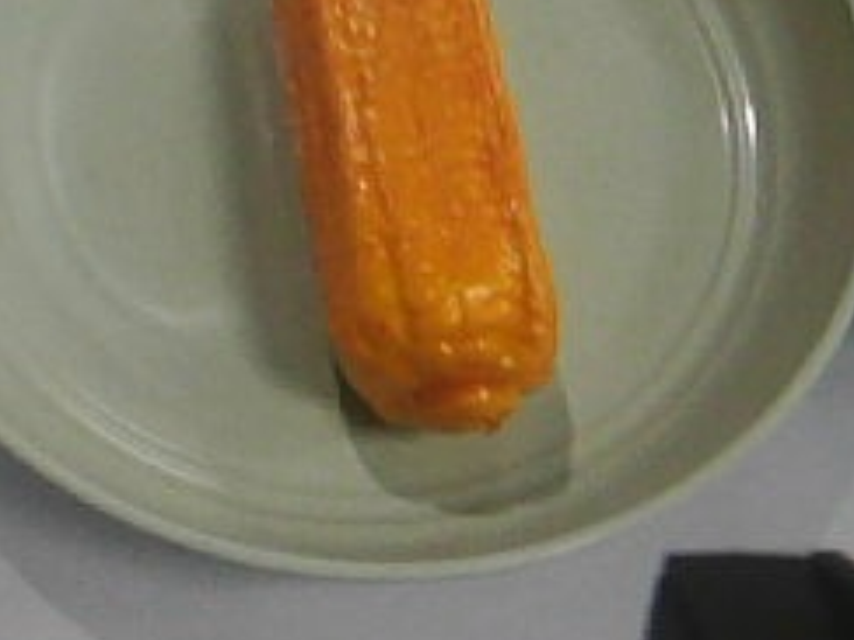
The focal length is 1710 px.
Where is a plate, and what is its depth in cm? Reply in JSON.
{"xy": [50, 85], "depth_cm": 33.5}
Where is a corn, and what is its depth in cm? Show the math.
Location: (432, 257)
Endpoints: (296, 125), (500, 78)
Size in the image = √((500 − 296)² + (125 − 78)²) = 209 px
Actual size ≈ 3.7 cm
Depth = focal length × actual size / size in the image = 1710 × 3.7 / 209 = 30.3 cm
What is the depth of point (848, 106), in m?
0.33
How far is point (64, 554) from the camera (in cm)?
30.6
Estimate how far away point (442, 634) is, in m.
0.31
